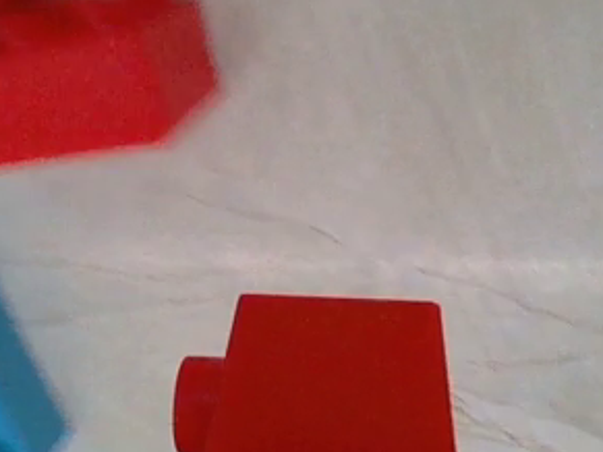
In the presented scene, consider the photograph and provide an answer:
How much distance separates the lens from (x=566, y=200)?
0.509 feet

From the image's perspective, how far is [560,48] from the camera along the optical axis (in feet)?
0.47

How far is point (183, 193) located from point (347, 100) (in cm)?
4.0

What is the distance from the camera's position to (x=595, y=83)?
0.478 ft

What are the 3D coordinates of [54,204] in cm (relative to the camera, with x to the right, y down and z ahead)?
(-5.4, -0.5, 17.7)

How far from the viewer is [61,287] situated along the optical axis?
186mm

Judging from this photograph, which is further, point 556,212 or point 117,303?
point 117,303

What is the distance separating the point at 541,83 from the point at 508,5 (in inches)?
0.60

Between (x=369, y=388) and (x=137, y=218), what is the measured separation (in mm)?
106

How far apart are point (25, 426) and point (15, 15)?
0.10 meters

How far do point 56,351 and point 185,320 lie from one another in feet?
0.12

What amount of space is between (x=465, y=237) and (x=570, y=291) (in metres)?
0.02

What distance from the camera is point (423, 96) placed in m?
0.15

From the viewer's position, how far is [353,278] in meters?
0.17

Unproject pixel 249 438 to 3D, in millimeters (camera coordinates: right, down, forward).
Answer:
(-5, 19, 73)

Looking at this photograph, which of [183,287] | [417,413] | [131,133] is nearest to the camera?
[417,413]

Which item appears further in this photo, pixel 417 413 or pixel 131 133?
pixel 131 133

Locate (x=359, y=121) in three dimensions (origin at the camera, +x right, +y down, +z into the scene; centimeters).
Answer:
(1.1, -2.0, 15.7)

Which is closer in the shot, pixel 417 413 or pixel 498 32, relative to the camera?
pixel 417 413

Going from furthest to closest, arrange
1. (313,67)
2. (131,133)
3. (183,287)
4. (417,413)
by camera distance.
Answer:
1. (183,287)
2. (313,67)
3. (131,133)
4. (417,413)

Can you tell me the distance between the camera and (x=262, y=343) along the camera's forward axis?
3.30 inches

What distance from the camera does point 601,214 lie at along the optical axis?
0.15m

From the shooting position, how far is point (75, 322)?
0.19 metres
